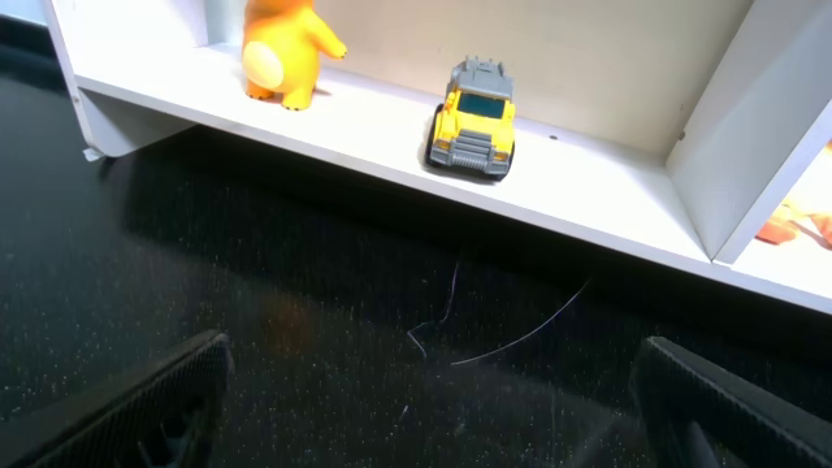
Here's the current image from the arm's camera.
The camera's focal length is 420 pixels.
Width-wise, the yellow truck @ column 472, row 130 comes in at 2.2 in.
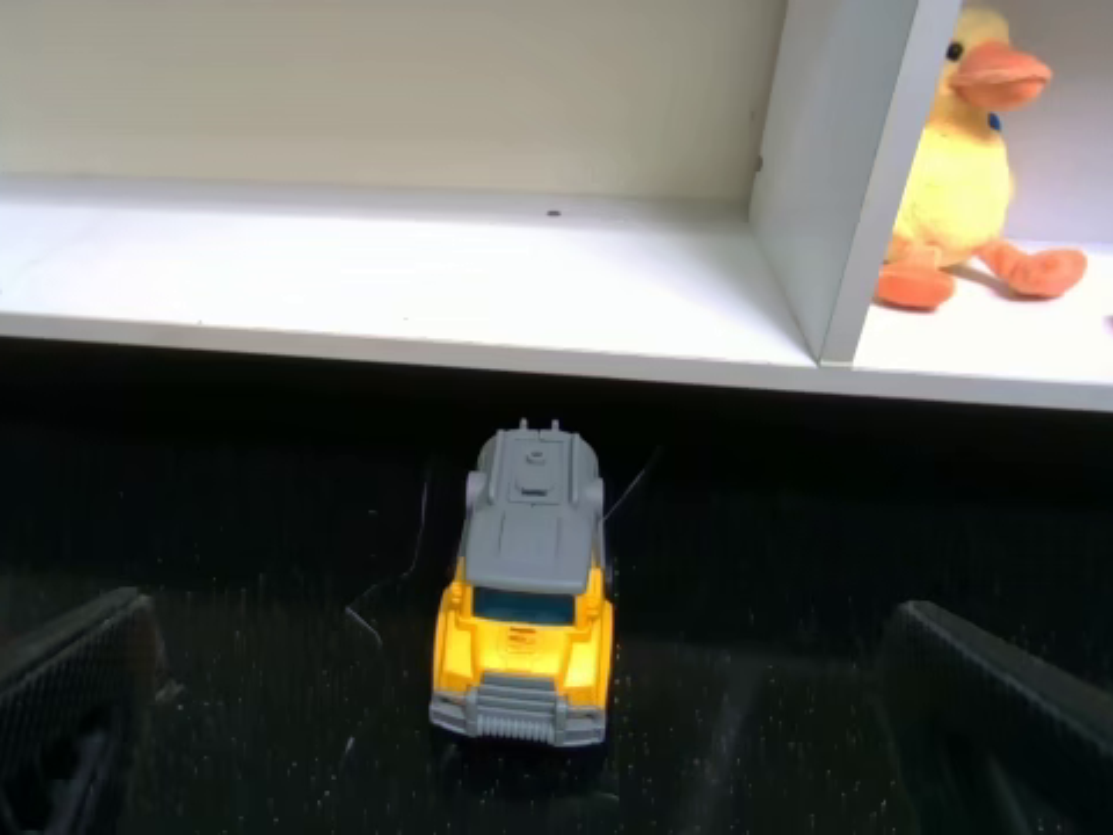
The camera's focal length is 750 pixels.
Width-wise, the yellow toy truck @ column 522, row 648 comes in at 1.9 in.
